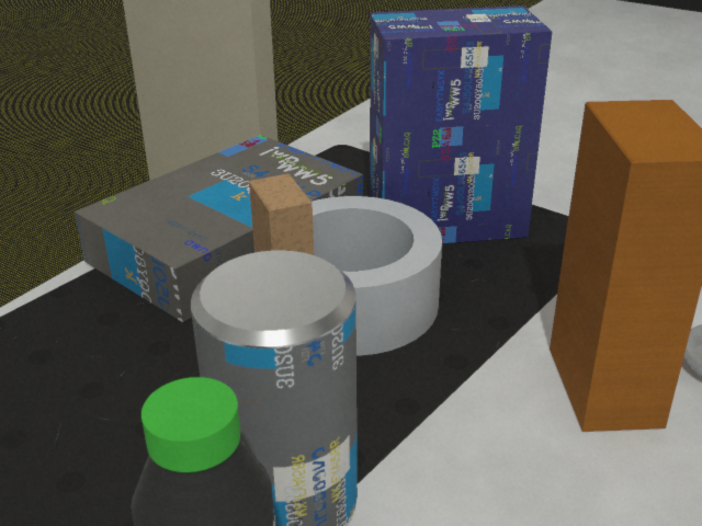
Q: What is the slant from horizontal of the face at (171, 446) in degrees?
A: 89
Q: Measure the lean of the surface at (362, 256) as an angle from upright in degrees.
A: 0
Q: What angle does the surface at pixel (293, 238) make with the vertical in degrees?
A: 0
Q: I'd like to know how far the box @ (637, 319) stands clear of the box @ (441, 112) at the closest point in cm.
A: 12.6
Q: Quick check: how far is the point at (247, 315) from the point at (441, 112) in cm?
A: 27.4
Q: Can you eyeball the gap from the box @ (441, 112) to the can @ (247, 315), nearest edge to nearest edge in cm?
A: 20.5
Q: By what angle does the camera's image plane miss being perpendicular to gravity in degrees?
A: 58
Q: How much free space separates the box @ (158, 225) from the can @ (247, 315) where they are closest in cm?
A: 12.9
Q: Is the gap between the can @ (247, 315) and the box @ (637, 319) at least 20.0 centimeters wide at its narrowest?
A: No.
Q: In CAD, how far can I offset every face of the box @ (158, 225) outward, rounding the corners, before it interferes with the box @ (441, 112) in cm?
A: 0.8
